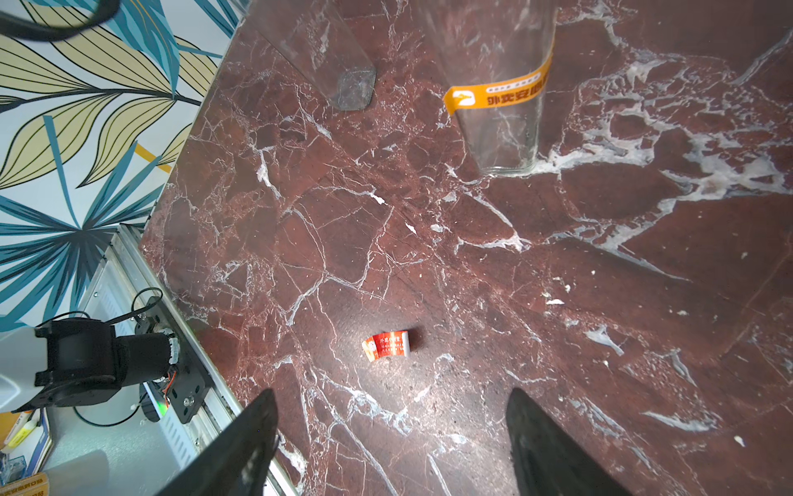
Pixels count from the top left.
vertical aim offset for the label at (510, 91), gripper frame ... up 8.9cm
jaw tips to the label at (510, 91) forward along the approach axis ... 10.7cm
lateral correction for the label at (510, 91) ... right
